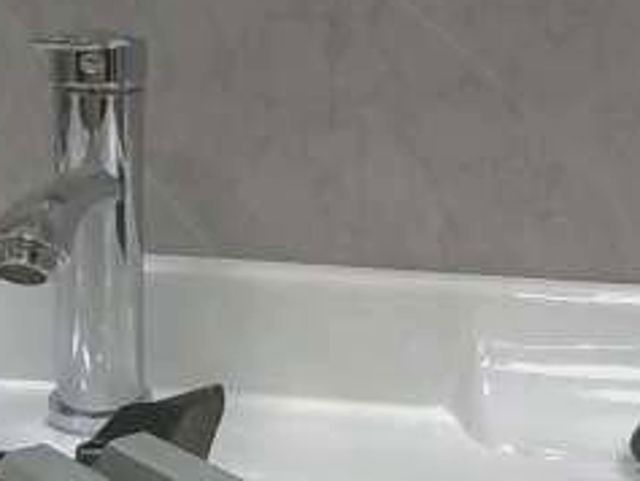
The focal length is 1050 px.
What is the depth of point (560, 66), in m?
0.562
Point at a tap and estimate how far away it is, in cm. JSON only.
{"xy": [74, 231], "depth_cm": 42.0}
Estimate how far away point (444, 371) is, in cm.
55.0
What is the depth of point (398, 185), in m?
0.569
